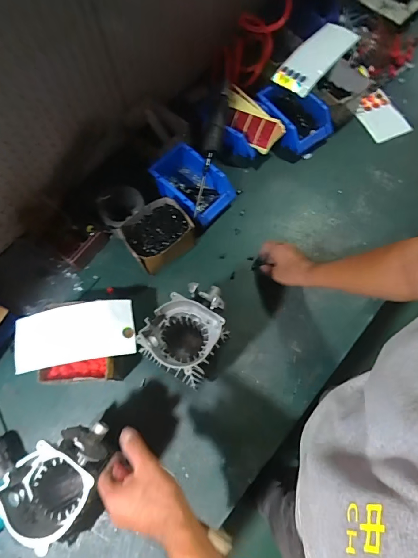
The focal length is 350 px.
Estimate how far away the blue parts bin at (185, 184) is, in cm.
84.6
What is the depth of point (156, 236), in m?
0.746
